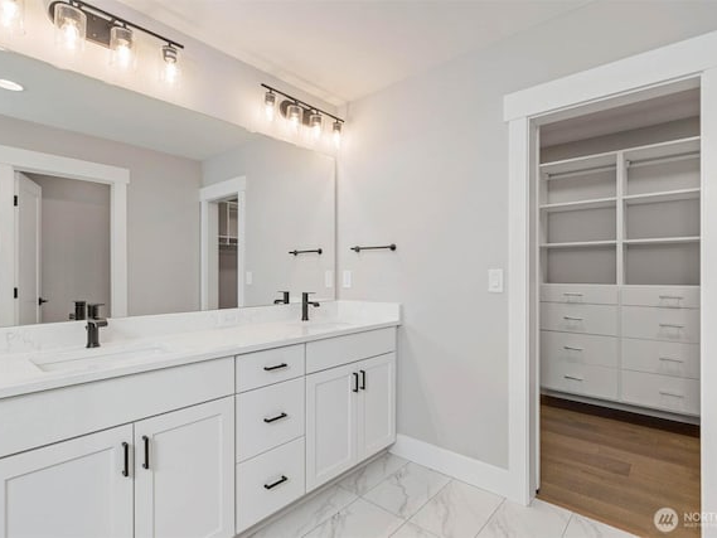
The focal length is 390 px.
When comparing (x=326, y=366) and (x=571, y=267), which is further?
(x=571, y=267)

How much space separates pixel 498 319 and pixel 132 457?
5.52 ft

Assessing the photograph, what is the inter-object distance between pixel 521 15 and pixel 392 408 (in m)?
2.21

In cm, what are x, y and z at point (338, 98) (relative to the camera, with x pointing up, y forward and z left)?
(117, 266, 14)

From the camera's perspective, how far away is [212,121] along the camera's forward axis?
80.5 inches

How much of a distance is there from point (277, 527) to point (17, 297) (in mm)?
1441

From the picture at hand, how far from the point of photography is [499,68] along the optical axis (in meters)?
2.00

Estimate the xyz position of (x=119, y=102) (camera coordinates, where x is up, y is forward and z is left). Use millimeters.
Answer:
(738, 1735, 1061)

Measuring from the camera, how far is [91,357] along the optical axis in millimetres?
1506

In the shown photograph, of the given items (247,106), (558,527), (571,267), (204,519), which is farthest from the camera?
(571,267)

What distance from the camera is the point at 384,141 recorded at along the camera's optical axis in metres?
2.48

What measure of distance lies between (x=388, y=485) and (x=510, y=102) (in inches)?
83.4

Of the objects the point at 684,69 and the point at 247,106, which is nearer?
the point at 684,69

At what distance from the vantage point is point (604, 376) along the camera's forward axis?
3.07 metres

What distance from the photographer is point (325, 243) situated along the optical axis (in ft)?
8.75

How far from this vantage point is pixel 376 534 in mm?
1697

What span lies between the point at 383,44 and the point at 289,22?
498mm

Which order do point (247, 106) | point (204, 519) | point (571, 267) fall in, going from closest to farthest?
point (204, 519) → point (247, 106) → point (571, 267)

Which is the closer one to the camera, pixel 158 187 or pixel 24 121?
pixel 24 121

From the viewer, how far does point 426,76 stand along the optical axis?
2.29 metres

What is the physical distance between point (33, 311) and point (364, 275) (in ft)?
5.54

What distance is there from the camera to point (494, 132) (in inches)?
79.1

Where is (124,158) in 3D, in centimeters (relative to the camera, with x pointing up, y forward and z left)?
(51, 179, 107)
